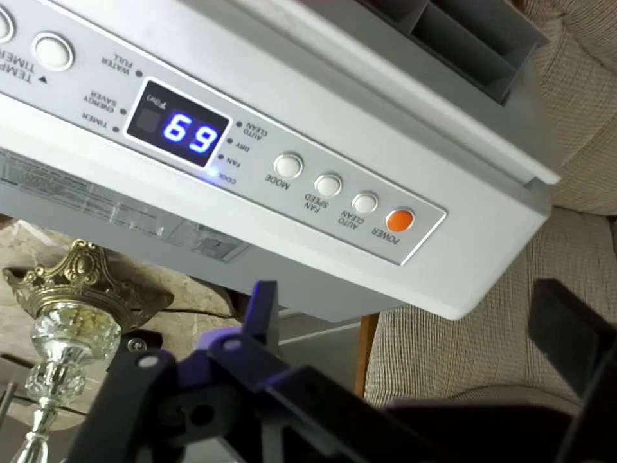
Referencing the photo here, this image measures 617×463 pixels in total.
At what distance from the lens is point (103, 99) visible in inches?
8.62

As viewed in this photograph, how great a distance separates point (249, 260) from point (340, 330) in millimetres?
1165

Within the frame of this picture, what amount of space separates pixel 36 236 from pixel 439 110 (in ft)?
2.012

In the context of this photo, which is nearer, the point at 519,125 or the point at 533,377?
the point at 519,125

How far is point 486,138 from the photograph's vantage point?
0.888 feet

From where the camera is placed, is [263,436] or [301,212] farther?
[301,212]

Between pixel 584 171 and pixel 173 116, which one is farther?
pixel 584 171

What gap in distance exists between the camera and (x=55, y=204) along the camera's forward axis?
1.017 feet

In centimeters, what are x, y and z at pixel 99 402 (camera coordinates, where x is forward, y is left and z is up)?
(9.3, 4.1, -3.4)

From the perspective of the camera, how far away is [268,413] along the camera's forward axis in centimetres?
9.4

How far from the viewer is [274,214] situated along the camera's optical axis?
0.270 metres

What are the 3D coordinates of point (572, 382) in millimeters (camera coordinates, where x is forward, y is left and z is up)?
(134, -76, -44)

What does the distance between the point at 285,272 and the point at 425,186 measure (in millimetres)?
134

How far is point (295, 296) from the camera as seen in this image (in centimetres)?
40.0

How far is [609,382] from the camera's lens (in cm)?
9.1

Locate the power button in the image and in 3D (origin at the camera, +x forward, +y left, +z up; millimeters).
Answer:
(400,220), at (286, -56, 6)

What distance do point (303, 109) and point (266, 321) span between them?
0.451ft

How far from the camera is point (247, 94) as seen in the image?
227mm
